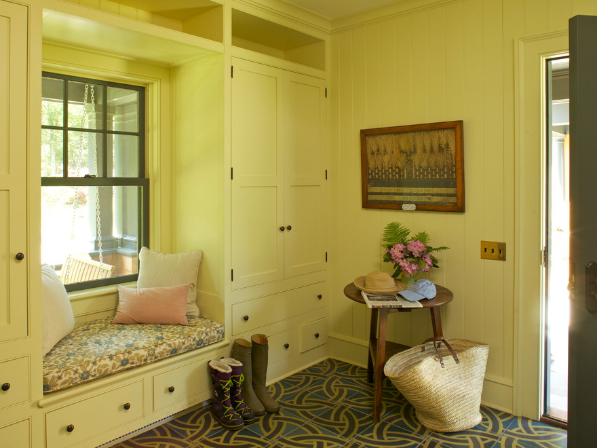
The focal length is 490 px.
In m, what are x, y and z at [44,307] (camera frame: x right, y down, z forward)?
(-1.31, 0.43, 2.52)

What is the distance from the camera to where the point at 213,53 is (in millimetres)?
3040

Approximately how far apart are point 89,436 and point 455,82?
9.50 feet

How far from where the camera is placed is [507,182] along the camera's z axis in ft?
9.66

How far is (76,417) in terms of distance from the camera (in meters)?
2.40

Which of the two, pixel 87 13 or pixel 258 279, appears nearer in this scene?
pixel 87 13

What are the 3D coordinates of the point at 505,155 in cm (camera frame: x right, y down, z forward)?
(123, -41, 295)

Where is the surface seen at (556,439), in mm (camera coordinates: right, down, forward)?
(1375, 1148, 2660)

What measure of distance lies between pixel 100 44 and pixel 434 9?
2083mm

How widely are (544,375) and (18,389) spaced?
2.77 metres

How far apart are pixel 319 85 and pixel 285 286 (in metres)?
1.51

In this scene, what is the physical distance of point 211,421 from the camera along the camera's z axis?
9.35 ft

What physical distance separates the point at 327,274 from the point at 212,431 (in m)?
1.50

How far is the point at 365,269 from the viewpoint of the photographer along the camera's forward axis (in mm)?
3646

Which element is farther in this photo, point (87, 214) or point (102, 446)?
point (87, 214)

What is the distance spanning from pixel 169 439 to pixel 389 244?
1786 mm

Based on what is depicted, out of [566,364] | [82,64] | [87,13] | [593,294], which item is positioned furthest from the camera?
[566,364]

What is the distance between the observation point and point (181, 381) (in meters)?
2.86

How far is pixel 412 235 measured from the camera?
3.38 m

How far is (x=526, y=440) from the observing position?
265cm

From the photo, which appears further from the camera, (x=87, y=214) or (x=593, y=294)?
(x=87, y=214)

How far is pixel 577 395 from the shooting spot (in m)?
1.98

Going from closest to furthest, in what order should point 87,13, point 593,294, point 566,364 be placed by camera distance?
point 593,294
point 87,13
point 566,364
